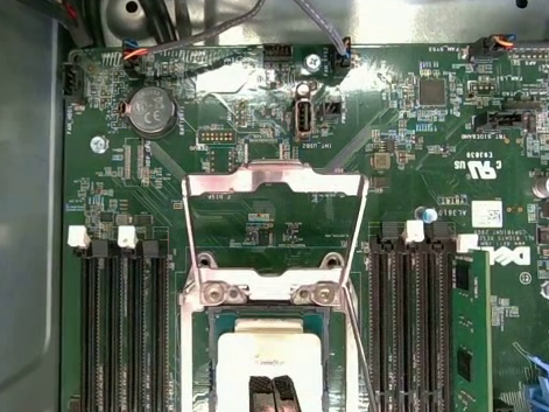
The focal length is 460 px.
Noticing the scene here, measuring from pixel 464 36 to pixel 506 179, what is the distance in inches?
2.78

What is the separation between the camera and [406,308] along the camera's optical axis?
19.9 cm

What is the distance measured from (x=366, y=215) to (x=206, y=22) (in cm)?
11.8

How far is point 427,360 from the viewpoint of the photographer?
0.653 feet

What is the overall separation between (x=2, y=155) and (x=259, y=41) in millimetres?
124

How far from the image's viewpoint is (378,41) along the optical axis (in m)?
0.220

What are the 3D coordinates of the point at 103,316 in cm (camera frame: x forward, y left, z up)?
(19.4, 7.4, -4.8)

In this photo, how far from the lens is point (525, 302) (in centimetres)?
20.6

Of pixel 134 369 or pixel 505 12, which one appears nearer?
pixel 134 369

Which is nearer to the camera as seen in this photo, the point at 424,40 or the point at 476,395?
the point at 476,395

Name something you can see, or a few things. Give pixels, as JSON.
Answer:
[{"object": "cpu cover", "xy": [273, 179]}]

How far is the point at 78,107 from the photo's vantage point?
199 millimetres

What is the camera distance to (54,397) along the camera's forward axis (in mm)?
192

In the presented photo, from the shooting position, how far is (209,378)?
0.196 m

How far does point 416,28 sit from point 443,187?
0.253ft

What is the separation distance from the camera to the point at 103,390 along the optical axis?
19.3cm

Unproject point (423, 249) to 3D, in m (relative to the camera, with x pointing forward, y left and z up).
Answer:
(0.198, -0.062, -0.018)

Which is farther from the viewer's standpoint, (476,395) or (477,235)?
(477,235)
